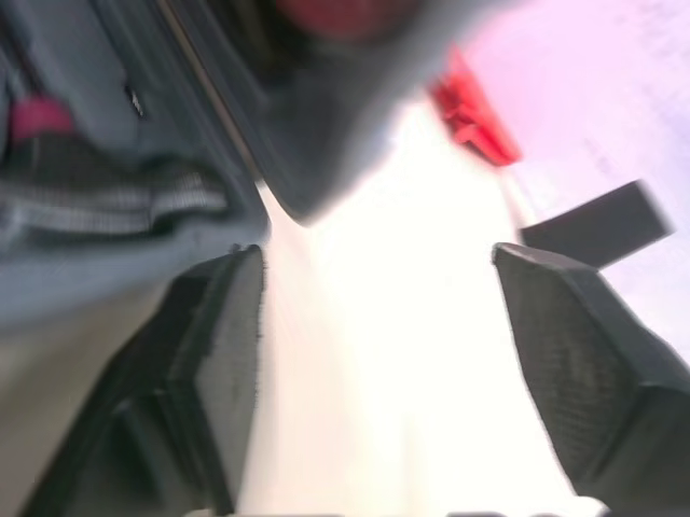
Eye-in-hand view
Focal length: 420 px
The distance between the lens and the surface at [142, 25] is 12 centimetres.
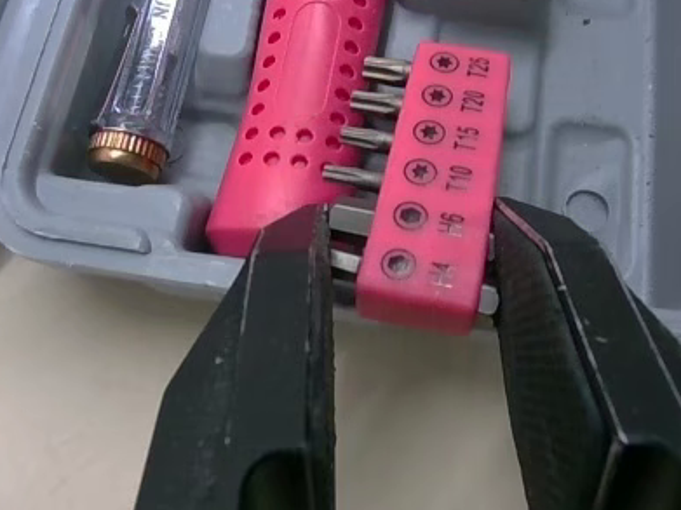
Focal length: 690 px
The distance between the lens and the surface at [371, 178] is 11 centimetres.
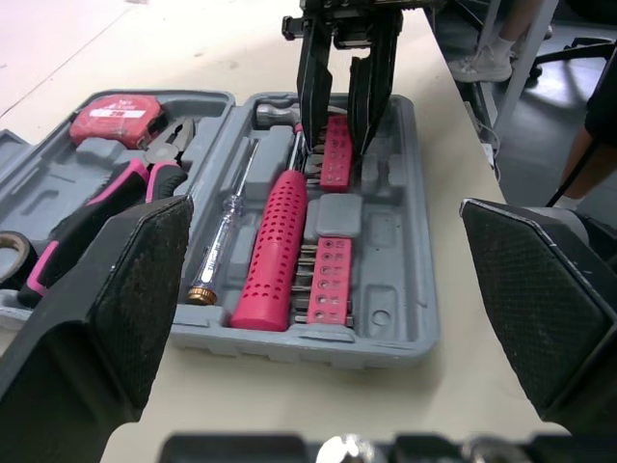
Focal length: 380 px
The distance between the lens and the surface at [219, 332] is 15 centimetres.
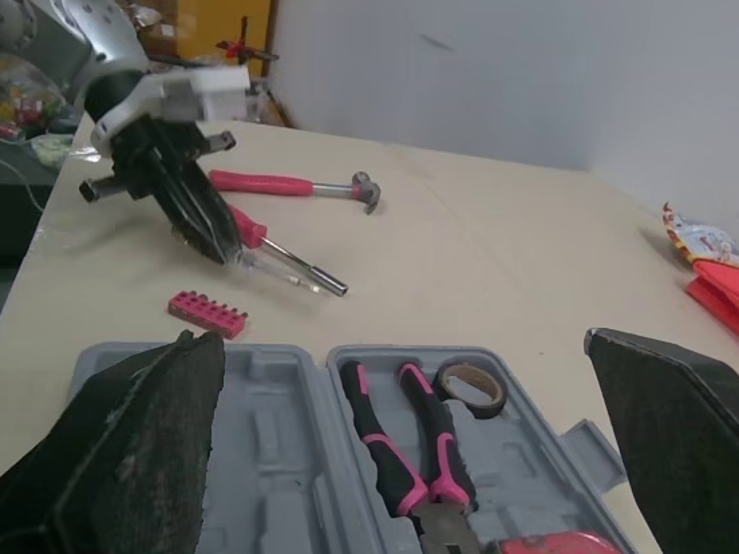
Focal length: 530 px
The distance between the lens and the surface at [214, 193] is 36 centimetres.
